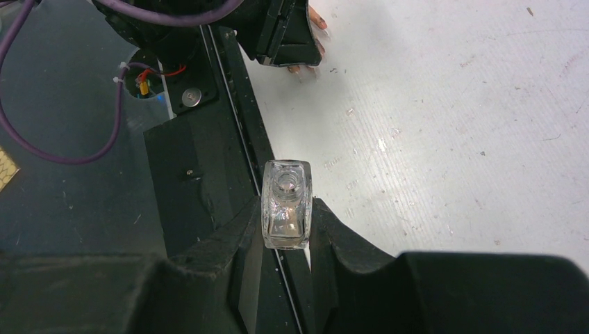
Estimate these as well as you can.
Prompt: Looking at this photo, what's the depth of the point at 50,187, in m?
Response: about 0.445 m

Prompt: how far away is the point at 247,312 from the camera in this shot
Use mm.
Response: about 90 mm

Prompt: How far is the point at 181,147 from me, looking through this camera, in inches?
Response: about 16.1 in

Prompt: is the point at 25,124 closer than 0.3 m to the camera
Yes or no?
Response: no

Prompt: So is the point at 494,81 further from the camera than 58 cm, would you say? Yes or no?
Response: no

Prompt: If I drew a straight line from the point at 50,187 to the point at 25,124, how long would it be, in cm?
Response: about 13.1 cm

